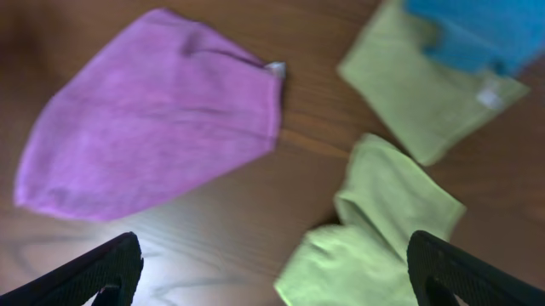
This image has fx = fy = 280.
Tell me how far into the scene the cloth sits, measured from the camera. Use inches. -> 13.9
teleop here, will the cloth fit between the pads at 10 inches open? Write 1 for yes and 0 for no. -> 1
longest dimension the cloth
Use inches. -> 13.2
